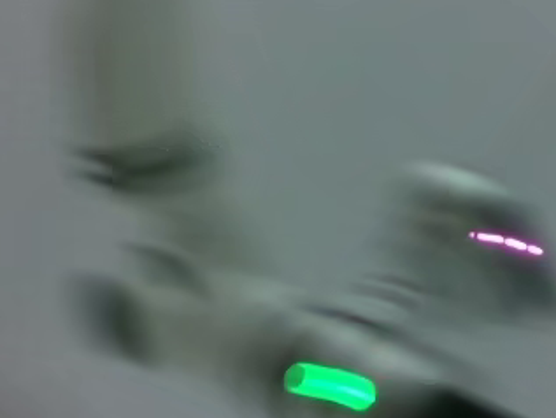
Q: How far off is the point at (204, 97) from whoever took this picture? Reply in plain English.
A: Roughly 70.5 cm.
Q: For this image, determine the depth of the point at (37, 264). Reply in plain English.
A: It's roughly 71.5 cm from the lens.
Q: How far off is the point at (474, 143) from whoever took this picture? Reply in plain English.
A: Its depth is about 70.5 cm.
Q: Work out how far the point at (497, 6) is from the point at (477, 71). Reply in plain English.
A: Estimated: 4.4 cm.
